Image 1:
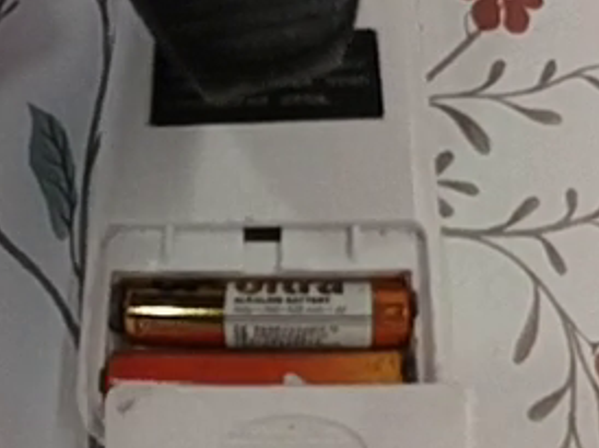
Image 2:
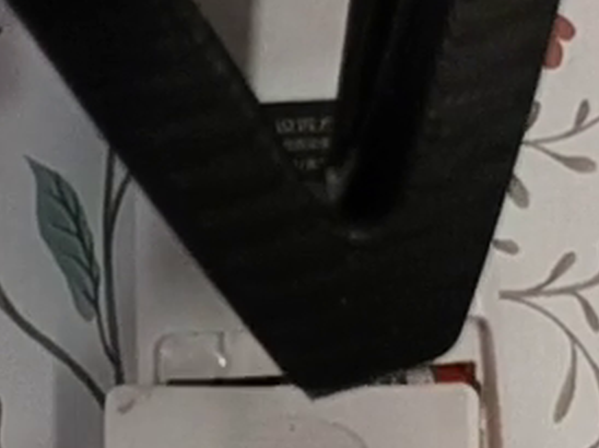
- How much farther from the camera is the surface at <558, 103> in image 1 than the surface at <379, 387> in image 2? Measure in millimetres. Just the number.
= 42
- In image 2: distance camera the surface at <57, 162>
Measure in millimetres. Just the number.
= 123
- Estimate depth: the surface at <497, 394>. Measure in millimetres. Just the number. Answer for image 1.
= 117
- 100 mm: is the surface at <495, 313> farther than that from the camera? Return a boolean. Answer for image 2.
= True
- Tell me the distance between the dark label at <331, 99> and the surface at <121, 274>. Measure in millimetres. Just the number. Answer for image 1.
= 42
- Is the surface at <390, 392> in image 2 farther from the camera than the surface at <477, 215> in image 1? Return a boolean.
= False
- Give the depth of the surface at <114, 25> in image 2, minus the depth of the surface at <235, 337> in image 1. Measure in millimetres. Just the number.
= -65
